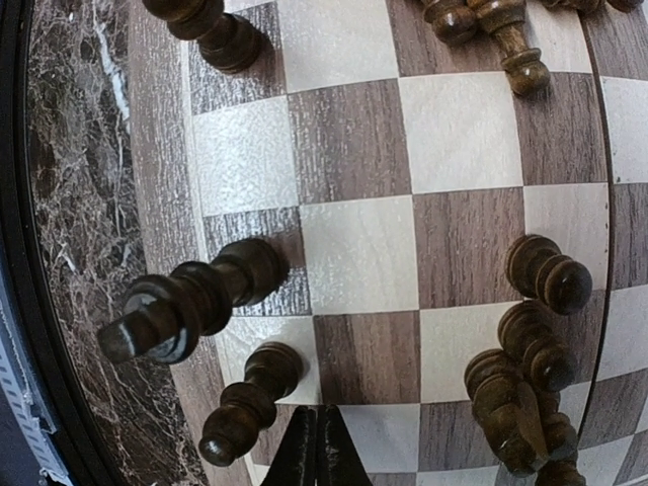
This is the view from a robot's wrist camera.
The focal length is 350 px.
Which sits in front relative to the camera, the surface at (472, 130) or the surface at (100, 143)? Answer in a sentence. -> The surface at (472, 130) sits closer.
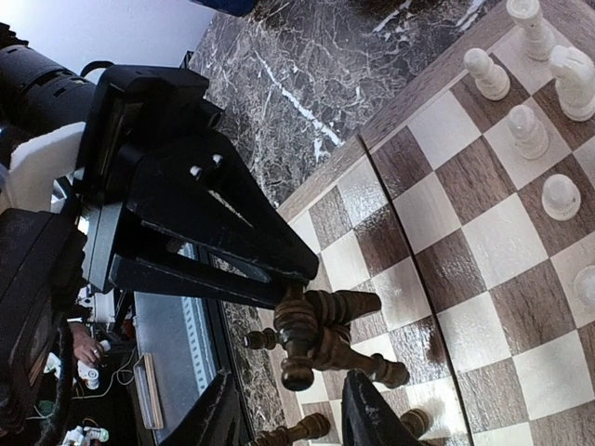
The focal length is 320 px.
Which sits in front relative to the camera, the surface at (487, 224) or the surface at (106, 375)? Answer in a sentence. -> The surface at (487, 224) sits closer.
